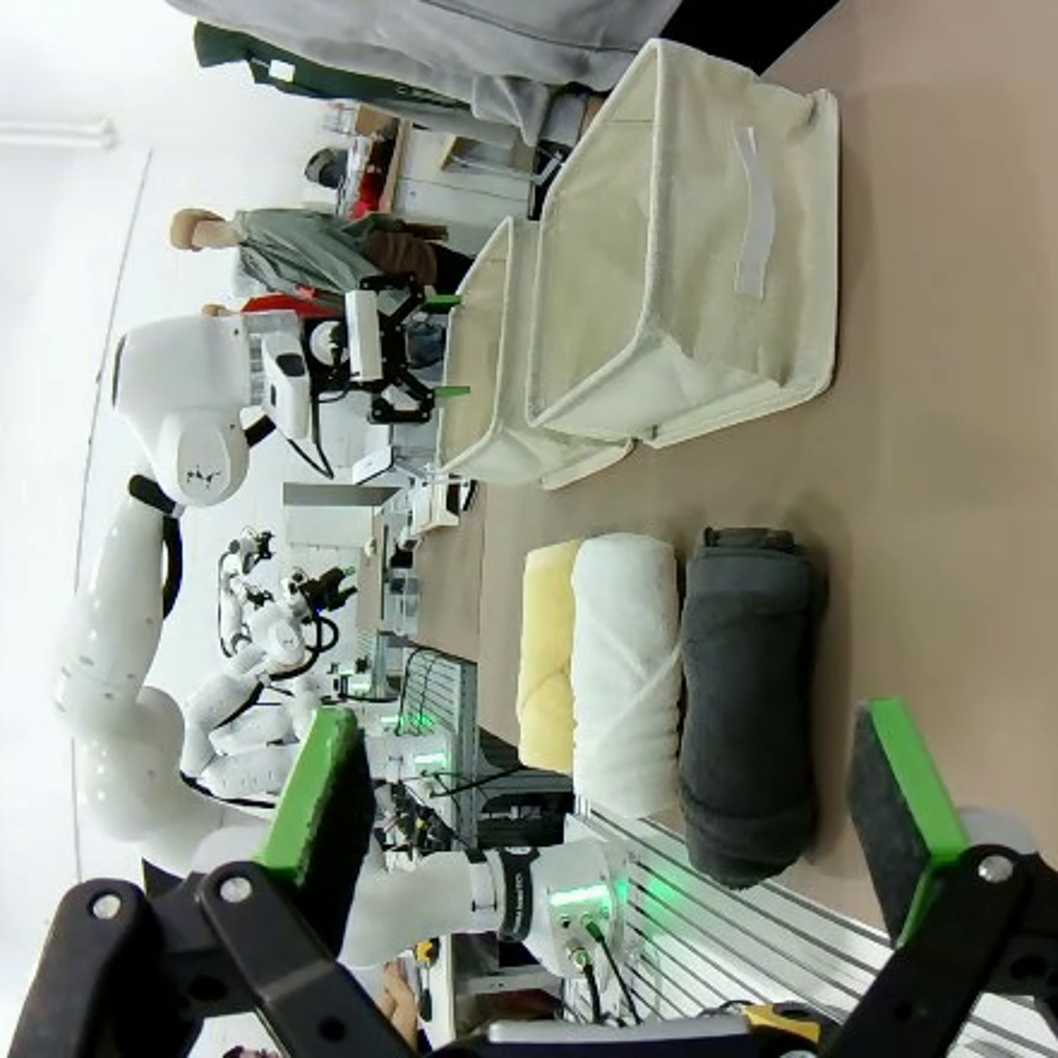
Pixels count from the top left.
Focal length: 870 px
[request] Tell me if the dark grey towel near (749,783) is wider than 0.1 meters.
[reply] no
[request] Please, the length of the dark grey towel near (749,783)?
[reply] 0.211 meters
